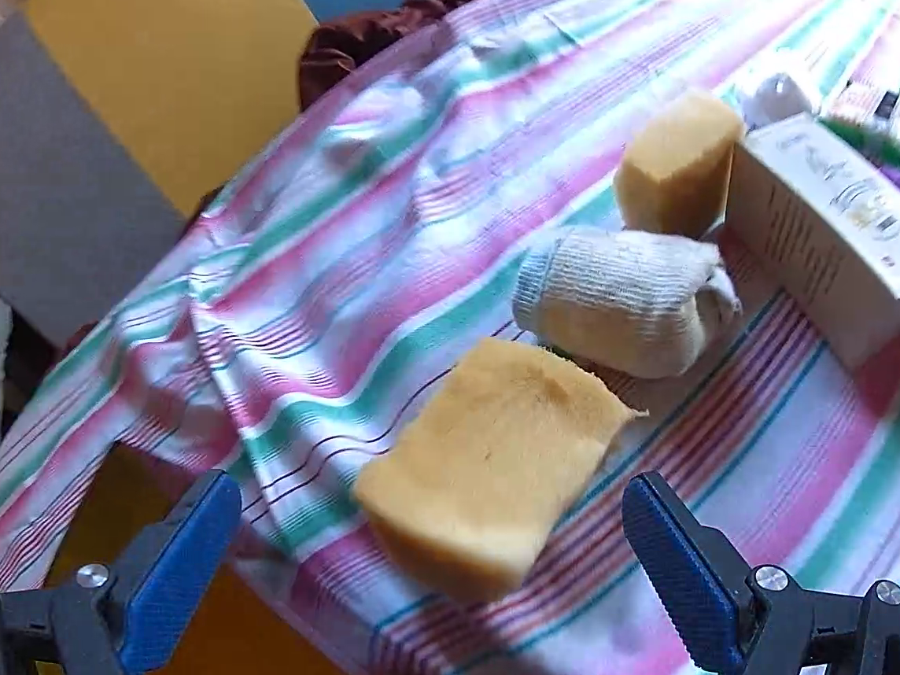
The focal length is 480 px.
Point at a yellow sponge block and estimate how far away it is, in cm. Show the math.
Pixel: (470, 491)
Endpoints: (415, 418), (560, 514)
Apparent size = √((560 - 415)² + (514 - 418)²) = 174 px
Actual size ≈ 4.9 cm
Depth = focal length × actual size / apparent size = 480 × 4.9 / 174 = 13.5 cm
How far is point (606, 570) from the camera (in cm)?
14.2
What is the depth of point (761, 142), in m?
0.15
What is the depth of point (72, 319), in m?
0.72
